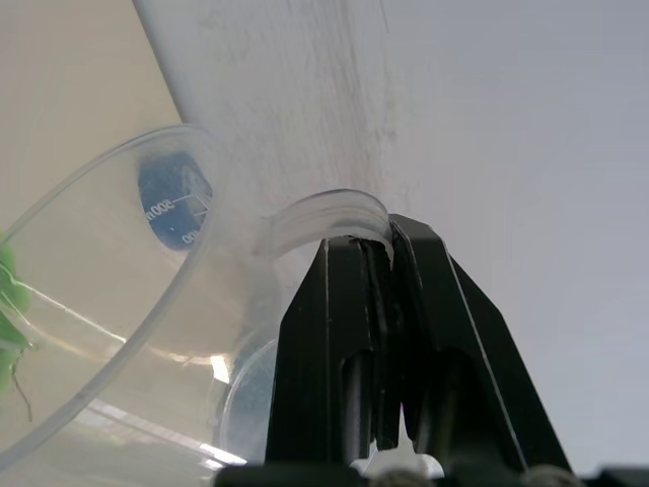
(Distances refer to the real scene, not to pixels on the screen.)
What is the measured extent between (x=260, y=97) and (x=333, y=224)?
57.1 cm

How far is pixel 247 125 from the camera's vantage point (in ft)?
2.043

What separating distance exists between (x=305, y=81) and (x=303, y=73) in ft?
0.038

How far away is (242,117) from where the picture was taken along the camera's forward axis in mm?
616

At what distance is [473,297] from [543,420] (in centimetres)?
2.1

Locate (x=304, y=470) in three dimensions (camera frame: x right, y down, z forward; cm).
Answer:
(-0.3, 3.0, 5.2)

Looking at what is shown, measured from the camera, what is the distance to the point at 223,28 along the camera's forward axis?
0.556 meters

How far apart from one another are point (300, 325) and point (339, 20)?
57.1 cm

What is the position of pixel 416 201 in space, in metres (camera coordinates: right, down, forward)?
(0.140, -0.059, 0.613)

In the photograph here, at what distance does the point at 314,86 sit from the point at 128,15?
0.278 meters

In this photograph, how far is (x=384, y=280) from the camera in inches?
2.83

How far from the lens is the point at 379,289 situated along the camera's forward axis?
2.75 inches

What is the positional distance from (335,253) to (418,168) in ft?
1.827

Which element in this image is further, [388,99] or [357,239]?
[388,99]

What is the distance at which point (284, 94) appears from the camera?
0.600 m

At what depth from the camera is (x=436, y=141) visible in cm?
56.9

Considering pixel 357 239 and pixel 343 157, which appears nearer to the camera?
pixel 357 239

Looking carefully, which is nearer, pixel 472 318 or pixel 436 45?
pixel 472 318

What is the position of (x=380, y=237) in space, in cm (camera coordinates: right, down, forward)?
(1.1, 0.0, 7.8)

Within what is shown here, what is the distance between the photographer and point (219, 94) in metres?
0.600

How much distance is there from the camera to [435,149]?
0.575 m
